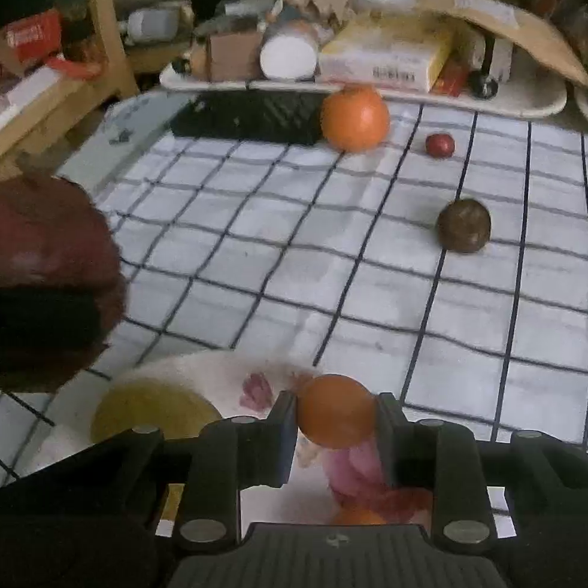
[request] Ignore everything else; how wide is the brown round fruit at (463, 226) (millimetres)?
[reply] About 33 millimetres.
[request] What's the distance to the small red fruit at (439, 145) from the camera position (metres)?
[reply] Approximately 0.306 metres.
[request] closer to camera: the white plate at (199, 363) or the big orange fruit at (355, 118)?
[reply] The white plate, by the look of it.
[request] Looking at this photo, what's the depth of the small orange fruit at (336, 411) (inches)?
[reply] Approximately 5.4 inches.
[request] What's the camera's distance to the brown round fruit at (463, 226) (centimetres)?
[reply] 24.7 centimetres.
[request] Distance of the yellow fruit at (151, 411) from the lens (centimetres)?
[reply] I'd estimate 15.3 centimetres.
